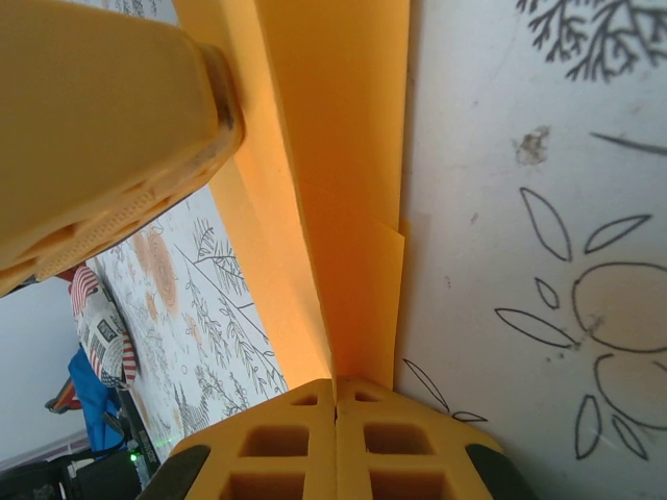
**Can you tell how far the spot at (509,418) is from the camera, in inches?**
approximately 2.5 inches

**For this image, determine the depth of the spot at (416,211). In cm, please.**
approximately 6.9 centimeters

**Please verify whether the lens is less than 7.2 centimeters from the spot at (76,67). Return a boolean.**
true

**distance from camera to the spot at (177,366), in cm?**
approximately 23.9 centimeters

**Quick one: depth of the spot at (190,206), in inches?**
approximately 6.2 inches

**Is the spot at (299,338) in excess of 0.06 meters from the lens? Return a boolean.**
true

